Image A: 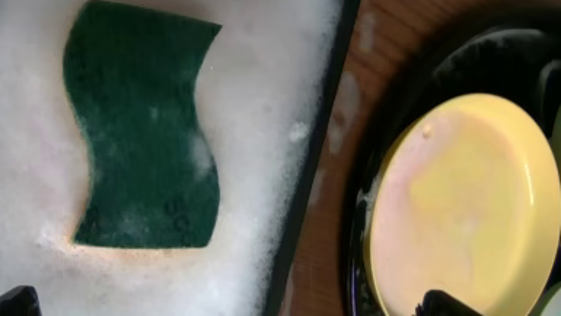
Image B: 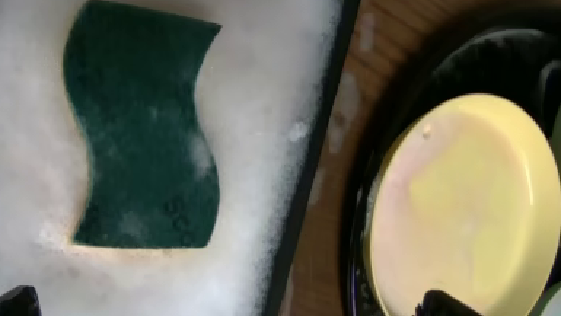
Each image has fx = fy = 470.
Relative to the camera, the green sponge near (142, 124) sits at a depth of 22 centimetres.
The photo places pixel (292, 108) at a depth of 26 centimetres.
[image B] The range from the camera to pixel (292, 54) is 26 centimetres.
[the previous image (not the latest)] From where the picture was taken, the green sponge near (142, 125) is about 22 centimetres away.
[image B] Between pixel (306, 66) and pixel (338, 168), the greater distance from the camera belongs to pixel (338, 168).
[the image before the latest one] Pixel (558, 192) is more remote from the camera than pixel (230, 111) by 14 centimetres.
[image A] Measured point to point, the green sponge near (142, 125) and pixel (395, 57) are 19 centimetres apart.
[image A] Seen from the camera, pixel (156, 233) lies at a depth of 22 centimetres.
